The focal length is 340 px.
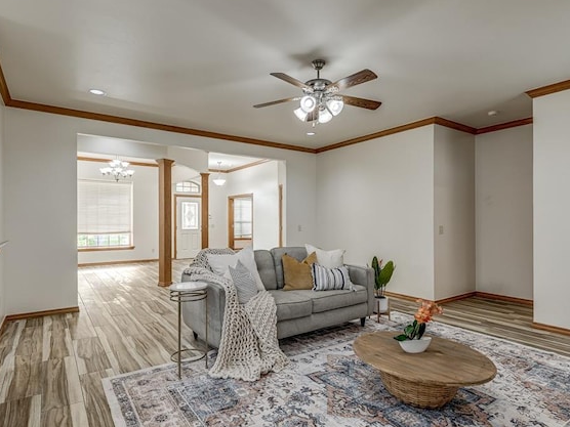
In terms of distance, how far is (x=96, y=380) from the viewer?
2.62 meters

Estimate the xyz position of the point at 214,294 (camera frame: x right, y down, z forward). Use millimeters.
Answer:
(-639, 734, 3016)

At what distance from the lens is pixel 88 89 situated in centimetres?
384

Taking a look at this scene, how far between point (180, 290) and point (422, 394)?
193 centimetres

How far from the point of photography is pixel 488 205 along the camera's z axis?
5.69 meters

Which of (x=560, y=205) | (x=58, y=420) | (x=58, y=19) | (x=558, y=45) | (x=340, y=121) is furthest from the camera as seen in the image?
(x=340, y=121)

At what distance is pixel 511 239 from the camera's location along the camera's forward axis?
5.41 metres

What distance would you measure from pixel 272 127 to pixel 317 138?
3.72 feet

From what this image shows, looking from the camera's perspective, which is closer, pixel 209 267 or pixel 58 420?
pixel 58 420

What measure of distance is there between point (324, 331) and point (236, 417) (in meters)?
1.88

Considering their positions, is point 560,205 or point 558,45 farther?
point 560,205

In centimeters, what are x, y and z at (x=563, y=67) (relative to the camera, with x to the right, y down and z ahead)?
(272, -143, 345)

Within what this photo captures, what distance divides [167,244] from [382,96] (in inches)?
184

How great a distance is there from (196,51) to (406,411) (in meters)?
3.28

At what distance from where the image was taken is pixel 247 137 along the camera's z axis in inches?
242

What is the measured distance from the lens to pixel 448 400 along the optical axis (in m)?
2.27

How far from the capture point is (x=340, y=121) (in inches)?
205

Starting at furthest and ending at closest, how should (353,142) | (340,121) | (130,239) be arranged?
(130,239) > (353,142) > (340,121)

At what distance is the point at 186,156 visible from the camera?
7.11 meters

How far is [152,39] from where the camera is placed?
9.26 ft

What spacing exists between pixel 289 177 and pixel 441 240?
305 centimetres

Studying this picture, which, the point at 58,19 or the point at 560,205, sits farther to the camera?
the point at 560,205

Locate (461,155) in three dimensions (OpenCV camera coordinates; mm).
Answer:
(2850, -938, 5592)
